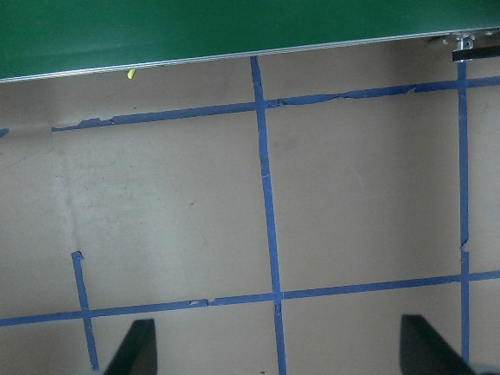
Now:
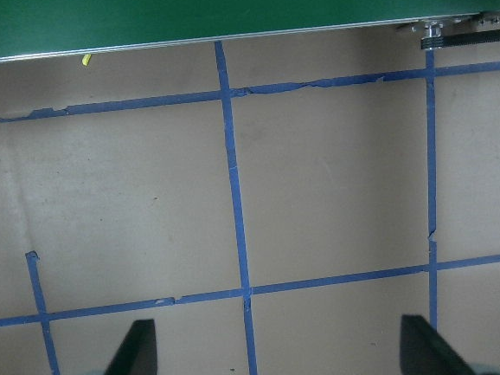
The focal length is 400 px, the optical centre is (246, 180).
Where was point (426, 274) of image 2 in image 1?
[458, 284]
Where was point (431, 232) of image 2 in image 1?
[463, 242]
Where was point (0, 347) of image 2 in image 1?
[45, 341]
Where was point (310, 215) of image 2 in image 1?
[341, 223]
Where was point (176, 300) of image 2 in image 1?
[210, 302]
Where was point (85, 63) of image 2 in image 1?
[130, 77]
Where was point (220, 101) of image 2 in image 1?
[254, 112]
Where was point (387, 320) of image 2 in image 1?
hidden
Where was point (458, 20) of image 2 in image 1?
[489, 32]
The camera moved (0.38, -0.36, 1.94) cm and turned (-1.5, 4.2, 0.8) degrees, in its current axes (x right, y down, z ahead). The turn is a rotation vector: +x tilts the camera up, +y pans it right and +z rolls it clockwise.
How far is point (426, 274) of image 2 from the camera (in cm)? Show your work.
In image 1: (458, 284)
Lens distortion: small
With the camera's turn undone = (458, 284) rotated by (1.5, -4.2, -0.8) degrees = (422, 267)
Shift in y = 267 - 274 = -7 px, too small to triangulate
Depth ~ 51.2 cm
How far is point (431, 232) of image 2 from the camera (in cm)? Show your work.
In image 1: (463, 242)
Lens distortion: small
With the camera's turn undone = (463, 242) rotated by (1.5, -4.2, -0.8) degrees = (426, 227)
Shift in x = 426 - 431 = -5 px, too small to triangulate
Depth ~ 50.3 cm
